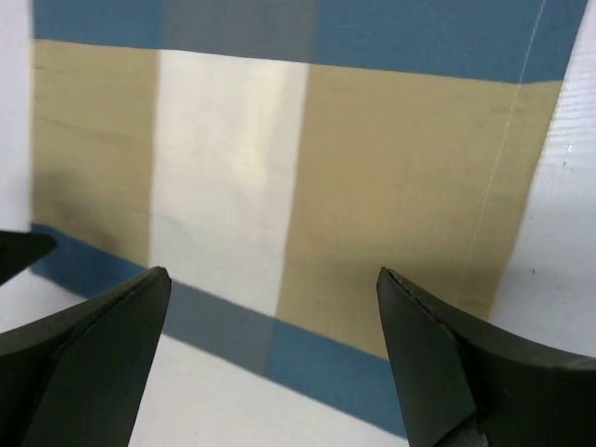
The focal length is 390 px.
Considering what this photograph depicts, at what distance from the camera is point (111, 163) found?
372 millimetres

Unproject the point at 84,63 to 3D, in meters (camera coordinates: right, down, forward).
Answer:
(-0.204, -0.153, 0.371)

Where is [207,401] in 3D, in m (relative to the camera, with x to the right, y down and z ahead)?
(-0.087, 0.172, 0.371)

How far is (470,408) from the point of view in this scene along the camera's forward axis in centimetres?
7.5

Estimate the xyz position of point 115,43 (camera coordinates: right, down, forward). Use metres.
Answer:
(-0.165, -0.162, 0.351)

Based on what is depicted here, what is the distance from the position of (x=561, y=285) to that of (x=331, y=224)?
14.9 cm

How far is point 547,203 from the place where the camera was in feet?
0.763

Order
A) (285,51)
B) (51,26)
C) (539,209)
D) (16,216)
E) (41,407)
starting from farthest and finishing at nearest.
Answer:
1. (16,216)
2. (51,26)
3. (285,51)
4. (539,209)
5. (41,407)

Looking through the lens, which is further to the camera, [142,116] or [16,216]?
[16,216]

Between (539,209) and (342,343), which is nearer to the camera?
(539,209)

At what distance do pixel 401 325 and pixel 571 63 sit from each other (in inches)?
7.67

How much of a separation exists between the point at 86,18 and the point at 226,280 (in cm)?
27.7

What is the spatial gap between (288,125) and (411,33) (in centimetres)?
10.0

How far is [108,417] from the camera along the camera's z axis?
0.319ft

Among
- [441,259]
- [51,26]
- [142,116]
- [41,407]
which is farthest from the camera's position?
[51,26]

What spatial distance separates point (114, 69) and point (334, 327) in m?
0.299

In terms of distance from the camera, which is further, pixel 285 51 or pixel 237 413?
pixel 237 413

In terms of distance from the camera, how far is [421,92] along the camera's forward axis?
0.252 m

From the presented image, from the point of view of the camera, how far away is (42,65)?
1.305 feet

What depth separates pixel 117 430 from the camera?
0.103 metres

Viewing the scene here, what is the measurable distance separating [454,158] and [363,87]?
0.076 metres

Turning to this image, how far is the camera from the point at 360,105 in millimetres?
269

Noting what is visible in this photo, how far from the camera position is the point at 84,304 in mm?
101
